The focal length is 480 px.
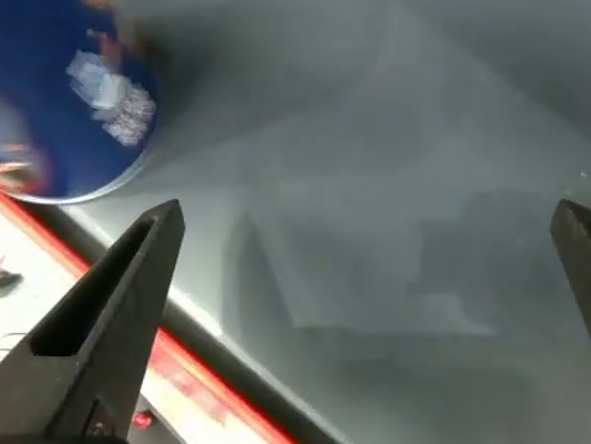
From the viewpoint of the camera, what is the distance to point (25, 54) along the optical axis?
115 mm

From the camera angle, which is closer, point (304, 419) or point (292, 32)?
point (304, 419)

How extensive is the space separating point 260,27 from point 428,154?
77mm

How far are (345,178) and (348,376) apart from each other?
65 millimetres

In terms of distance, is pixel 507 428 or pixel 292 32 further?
pixel 292 32

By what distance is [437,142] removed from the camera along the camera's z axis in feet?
0.543

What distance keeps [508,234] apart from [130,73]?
5.18 inches

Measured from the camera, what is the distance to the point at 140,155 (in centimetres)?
16.6

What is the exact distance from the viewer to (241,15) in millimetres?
180

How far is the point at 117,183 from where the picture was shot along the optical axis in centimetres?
16.5

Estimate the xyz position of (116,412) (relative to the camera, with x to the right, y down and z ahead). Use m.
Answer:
(-0.032, 0.035, 0.089)

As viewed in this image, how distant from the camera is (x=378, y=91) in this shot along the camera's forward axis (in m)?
0.171

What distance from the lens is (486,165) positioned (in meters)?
0.163

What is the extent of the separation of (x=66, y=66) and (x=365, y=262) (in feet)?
0.331

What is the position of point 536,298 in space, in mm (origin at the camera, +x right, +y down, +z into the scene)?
(79, 25, 151)

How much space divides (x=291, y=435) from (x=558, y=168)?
0.127m

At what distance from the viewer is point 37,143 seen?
13.5 cm

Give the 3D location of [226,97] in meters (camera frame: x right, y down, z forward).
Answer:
(-0.024, -0.044, 0.172)

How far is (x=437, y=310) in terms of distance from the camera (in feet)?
0.498

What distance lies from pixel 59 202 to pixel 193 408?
8.0cm
